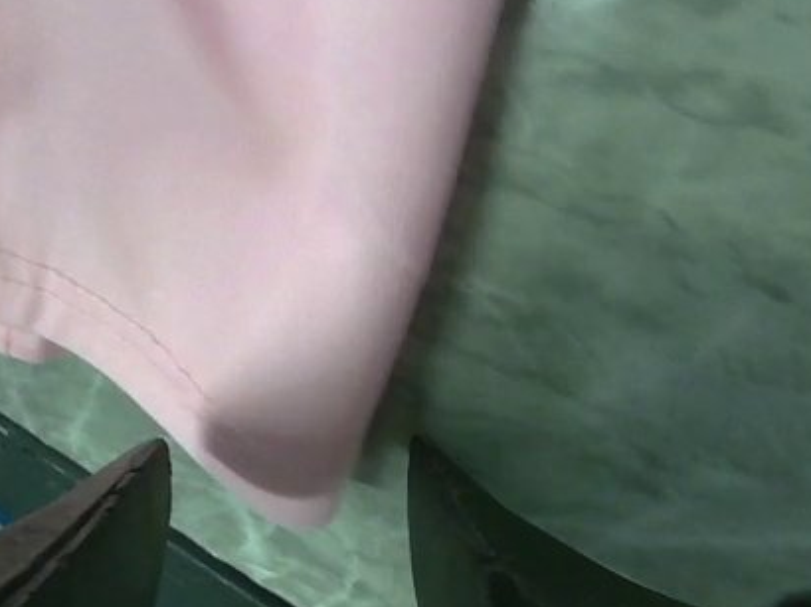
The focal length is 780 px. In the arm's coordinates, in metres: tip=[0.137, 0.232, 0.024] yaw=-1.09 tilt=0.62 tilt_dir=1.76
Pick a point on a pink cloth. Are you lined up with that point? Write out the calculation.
Pink cloth: pixel (151, 127)
Going straight down, the gripper lands at: (286, 458)
Gap right in the image ~ -0.032 m
Gap up in the image ~ 0.056 m
Image right, in the arm's axes = (cos(yaw), sin(yaw)) = (cos(-1.09), sin(-1.09)) = (0.462, -0.887)
Image up, in the arm's axes = (-sin(yaw), cos(yaw)) = (0.887, 0.462)
Move = gap right * image right + gap up * image up = -0.032 * (0.462, -0.887) + 0.056 * (0.887, 0.462) = (0.035, 0.054) m
New position = tip + move = (0.137, 0.232) + (0.035, 0.054) = (0.172, 0.286) m
Distance to move = sqrt(0.035**2 + 0.054**2) = 0.064 m
Lined up (within 0.02 m)? 0.064 >= 0.02, so no
